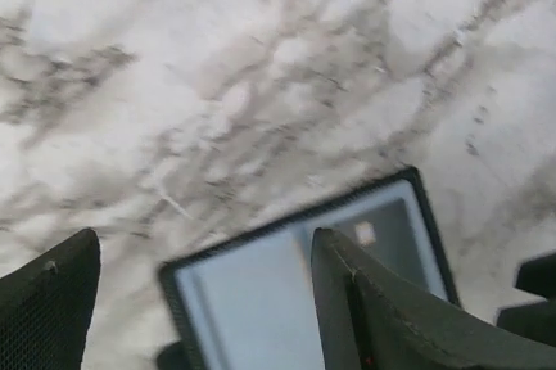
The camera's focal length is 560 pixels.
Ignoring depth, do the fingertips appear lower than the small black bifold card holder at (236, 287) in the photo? No.
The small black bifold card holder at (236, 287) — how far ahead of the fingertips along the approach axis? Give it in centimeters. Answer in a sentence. Only counting the approach direction, the small black bifold card holder at (236, 287) is forward of the fingertip plane by 5.8 cm.
